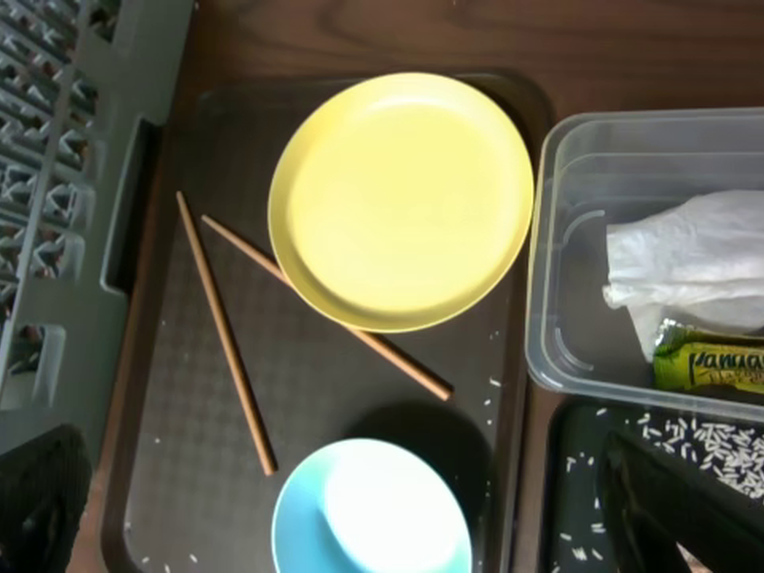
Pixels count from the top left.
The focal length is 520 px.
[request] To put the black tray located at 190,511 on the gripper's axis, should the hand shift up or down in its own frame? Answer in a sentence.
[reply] To aim directly at the black tray located at 190,511, the end effector must shift, in its own frame, down.
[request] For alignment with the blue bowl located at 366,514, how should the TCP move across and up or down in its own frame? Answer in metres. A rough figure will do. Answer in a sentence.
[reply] The in-plane displacement from the gripper axis to the blue bowl located at 366,514 amounts to 0.02 m to the right and 0.21 m down.
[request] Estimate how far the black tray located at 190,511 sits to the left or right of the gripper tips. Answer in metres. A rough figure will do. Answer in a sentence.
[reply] Measured left/right from the fingertips, the black tray located at 190,511 sits 0.11 m to the left.
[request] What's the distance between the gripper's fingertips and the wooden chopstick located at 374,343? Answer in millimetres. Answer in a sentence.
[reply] The separation between the fingertips and the wooden chopstick located at 374,343 measures 266 mm.
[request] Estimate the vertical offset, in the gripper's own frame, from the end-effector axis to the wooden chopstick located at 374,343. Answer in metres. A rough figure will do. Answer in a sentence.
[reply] In gripper coordinates, the vertical correction needed to align with the wooden chopstick located at 374,343 is 0.11 m down.
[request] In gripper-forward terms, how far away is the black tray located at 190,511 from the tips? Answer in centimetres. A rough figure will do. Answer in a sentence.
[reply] The black tray located at 190,511 lies ahead of the gripper tips, along the gripper axis, by 21 cm.
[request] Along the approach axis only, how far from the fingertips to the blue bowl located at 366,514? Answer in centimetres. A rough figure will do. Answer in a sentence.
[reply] The along-axis distance from the fingertips to the blue bowl located at 366,514 works out to 17 cm.
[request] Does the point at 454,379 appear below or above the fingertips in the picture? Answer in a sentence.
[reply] In the picture, the point at 454,379 is above the fingertips.
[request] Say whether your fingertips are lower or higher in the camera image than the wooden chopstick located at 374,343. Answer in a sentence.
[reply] The fingertips are lower in the camera image.
